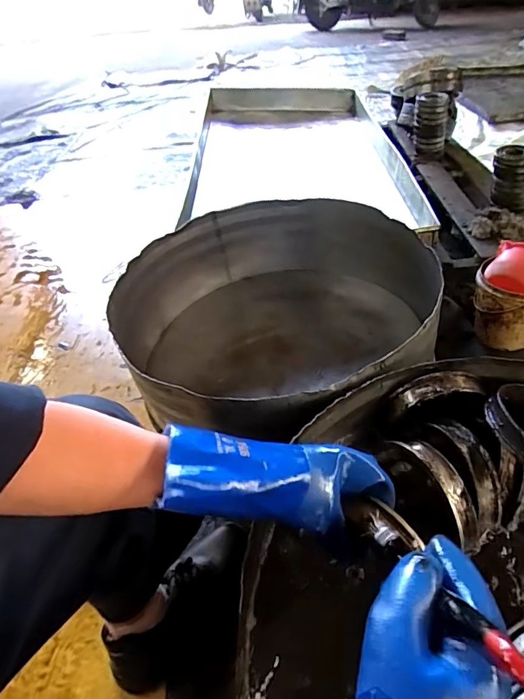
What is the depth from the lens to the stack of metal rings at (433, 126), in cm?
163.9
